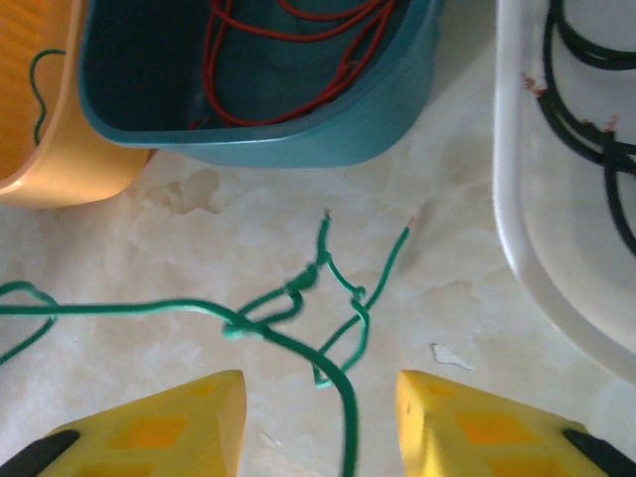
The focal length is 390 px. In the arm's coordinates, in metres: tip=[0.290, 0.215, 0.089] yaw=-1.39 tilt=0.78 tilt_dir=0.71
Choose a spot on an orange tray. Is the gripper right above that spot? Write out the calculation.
Orange tray: pixel (74, 168)
Where the gripper would land: (404, 361)
Gap right in the picture ≈ -0.157 m
Gap up in the picture ≈ 0.097 m
Picture right, in the arm's axes = (cos(yaw), sin(yaw)) = (cos(-1.39), sin(-1.39)) = (0.180, -0.984)
Picture up, in the arm's axes = (-sin(yaw), cos(yaw)) = (0.984, 0.180)
Move = gap right × picture right + gap up × picture up = -0.157 × (0.180, -0.984) + 0.097 × (0.984, 0.180) = (0.067, 0.172) m
Goal = tip + move = (0.290, 0.215) + (0.067, 0.172) = (0.357, 0.387) m
Length of the move = √(0.067² + 0.172²) = 0.185 m
Lined up (within 0.02 m)? 0.185 ≥ 0.02, so no
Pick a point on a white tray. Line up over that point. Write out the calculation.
White tray: pixel (566, 252)
Where the gripper would land: (404, 361)
Gap right in the picture ≈ 0.062 m
Gap up in the picture ≈ 0.040 m
Picture right, in the arm's axes = (cos(yaw), sin(yaw)) = (cos(-1.39), sin(-1.39)) = (0.180, -0.984)
Picture up, in the arm's axes = (-sin(yaw), cos(yaw)) = (0.984, 0.180)
Move = gap right × picture right + gap up × picture up = 0.062 × (0.180, -0.984) + 0.040 × (0.984, 0.180) = (0.051, -0.054) m
Goal = tip + move = (0.290, 0.215) + (0.051, -0.054) = (0.341, 0.161) m
Length of the move = √(0.051² + (-0.054)²) = 0.074 m
Lined up already (within 0.02 m)? 0.074 ≥ 0.02, so no
